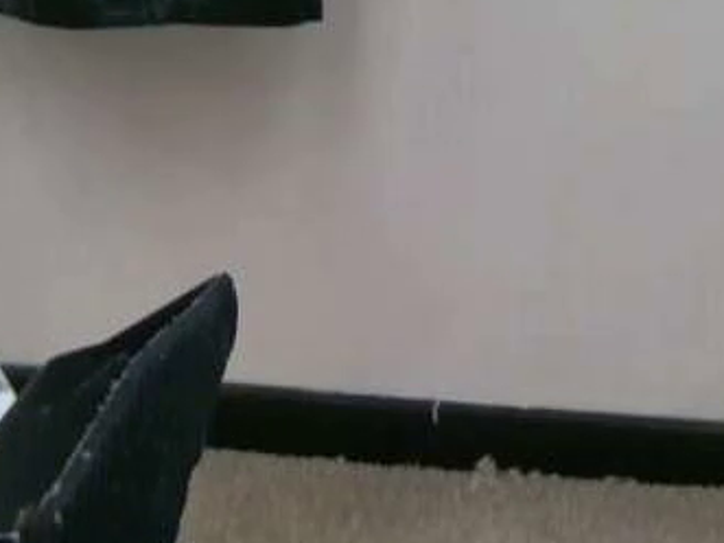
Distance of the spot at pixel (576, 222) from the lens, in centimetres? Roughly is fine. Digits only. 52
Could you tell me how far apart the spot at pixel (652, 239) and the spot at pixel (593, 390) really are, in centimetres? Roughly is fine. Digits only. 11
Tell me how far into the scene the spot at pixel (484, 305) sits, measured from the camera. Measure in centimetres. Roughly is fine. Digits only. 56
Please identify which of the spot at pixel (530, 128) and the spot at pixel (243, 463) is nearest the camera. spot at pixel (530, 128)
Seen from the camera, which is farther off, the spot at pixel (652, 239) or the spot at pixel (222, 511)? spot at pixel (222, 511)
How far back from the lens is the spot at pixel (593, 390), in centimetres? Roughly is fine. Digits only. 57
